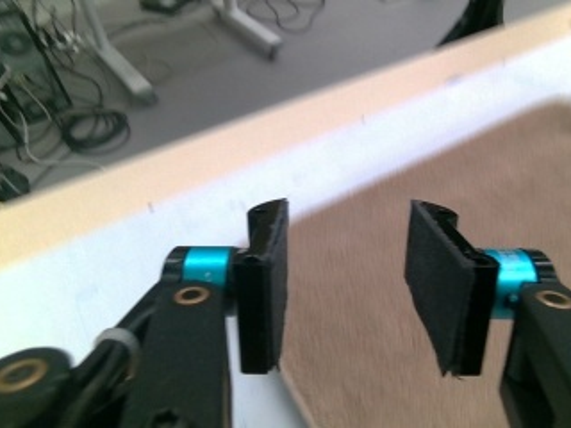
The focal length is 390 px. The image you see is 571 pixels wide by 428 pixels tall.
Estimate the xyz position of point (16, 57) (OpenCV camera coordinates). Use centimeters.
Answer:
(-75.8, -44.2, 114.1)

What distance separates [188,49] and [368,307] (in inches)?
60.17

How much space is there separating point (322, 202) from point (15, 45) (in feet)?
4.073

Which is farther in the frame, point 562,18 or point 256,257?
point 562,18

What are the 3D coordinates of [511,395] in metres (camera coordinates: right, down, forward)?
(0.043, 0.034, 0.070)

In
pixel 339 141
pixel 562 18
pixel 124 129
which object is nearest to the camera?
pixel 339 141

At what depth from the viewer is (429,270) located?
90 mm

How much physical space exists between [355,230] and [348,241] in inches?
0.43

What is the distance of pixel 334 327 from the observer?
22.4 centimetres

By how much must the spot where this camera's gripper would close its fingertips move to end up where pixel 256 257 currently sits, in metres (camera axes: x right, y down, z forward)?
(-0.023, 0.001, -0.036)

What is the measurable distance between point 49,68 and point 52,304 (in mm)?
1232

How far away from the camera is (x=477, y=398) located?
197 mm

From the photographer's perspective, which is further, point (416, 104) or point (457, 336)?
point (416, 104)

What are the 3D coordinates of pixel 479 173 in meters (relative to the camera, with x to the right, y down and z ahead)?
(0.157, -0.033, 0.304)

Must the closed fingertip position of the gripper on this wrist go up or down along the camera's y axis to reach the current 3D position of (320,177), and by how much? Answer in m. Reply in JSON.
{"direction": "up", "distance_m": 0.036}

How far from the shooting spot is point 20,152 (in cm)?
116.9

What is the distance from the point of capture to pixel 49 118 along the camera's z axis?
1253 mm

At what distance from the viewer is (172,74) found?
141.4cm

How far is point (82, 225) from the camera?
275 mm

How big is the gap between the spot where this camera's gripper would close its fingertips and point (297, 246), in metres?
0.148

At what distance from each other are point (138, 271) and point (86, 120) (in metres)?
1.186

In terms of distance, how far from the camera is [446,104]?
14.42 inches

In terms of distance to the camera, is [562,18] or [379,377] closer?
[379,377]

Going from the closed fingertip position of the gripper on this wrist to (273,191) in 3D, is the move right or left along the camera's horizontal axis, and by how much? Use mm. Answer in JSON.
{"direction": "left", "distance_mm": 25}

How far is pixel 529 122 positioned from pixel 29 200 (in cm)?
42.6

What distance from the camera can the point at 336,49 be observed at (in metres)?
1.515

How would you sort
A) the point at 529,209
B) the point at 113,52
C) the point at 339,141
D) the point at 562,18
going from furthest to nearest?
the point at 113,52
the point at 562,18
the point at 339,141
the point at 529,209
